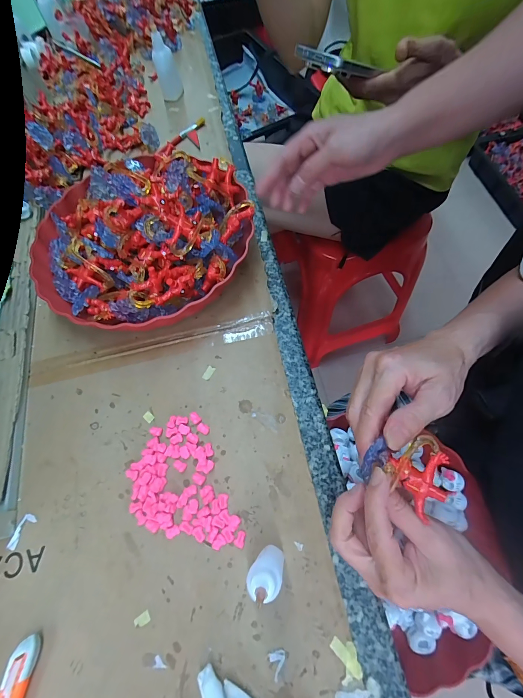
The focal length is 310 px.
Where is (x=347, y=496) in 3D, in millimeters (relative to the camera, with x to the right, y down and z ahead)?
(63, 108, 230)

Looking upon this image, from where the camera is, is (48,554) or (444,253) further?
(444,253)

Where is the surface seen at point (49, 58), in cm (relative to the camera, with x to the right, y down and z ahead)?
(-35.7, -49.0, 52.7)

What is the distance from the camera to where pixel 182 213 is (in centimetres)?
32.0

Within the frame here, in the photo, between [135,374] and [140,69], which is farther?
[140,69]

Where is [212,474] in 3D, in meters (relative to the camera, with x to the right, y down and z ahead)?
(-0.045, 0.116, 0.288)

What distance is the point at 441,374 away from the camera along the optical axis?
23.0 cm

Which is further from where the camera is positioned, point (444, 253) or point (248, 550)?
point (444, 253)

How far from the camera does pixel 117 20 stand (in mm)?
563

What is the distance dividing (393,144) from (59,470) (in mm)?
443

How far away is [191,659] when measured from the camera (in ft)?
0.775

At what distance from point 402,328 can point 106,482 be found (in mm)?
1041

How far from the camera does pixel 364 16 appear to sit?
0.442 m

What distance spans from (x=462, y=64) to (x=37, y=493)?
547mm

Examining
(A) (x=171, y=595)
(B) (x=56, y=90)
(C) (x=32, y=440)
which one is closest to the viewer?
(A) (x=171, y=595)

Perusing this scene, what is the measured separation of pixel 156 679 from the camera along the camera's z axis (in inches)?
9.16

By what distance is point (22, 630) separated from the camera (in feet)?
0.823

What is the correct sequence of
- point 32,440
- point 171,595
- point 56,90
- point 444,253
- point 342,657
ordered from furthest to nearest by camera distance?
point 444,253 → point 56,90 → point 32,440 → point 171,595 → point 342,657

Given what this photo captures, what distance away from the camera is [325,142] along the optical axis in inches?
11.73

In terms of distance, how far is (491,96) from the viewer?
277 millimetres

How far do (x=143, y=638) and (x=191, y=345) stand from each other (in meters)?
0.248

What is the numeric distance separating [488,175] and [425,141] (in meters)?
1.306
